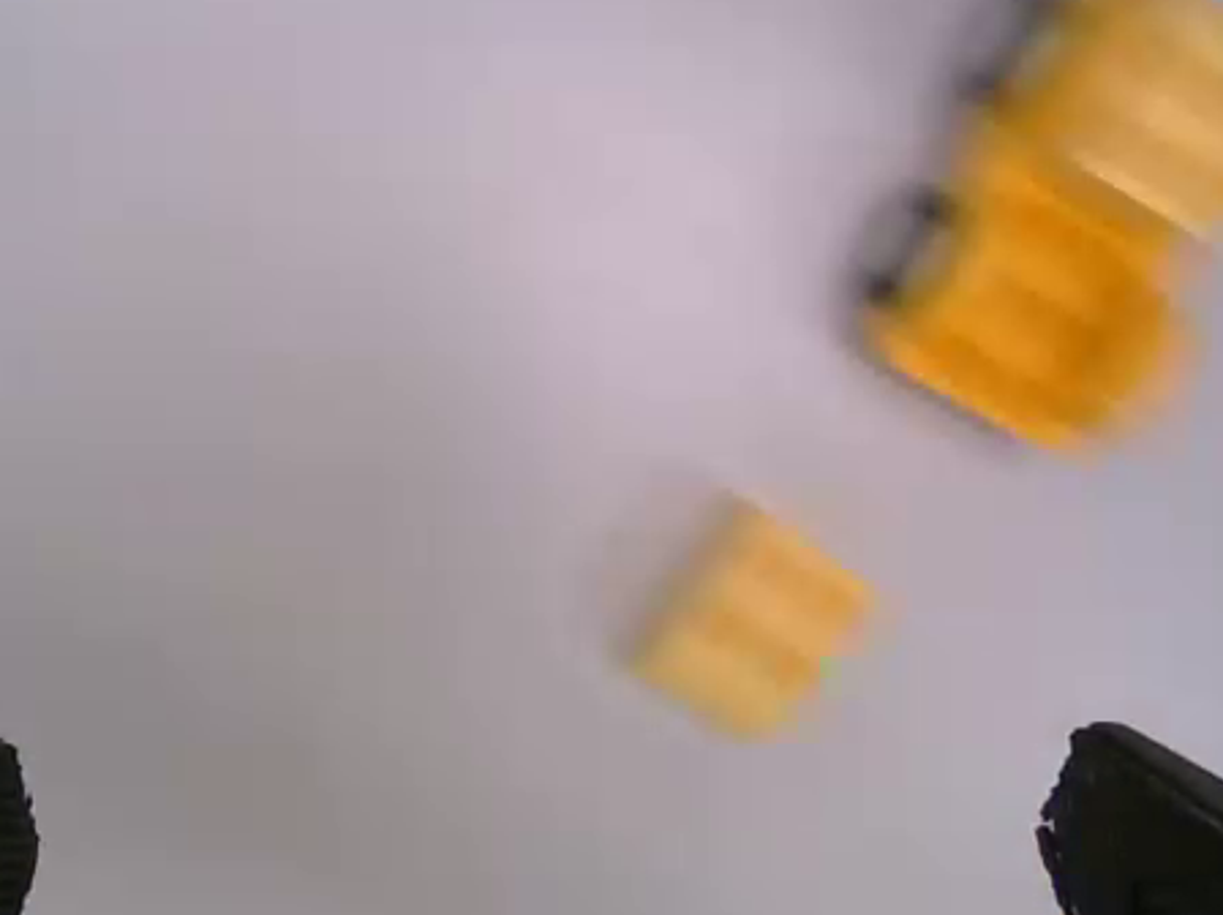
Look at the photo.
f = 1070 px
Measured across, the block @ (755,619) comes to 0.04 metres.
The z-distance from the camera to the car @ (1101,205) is 0.22 metres.
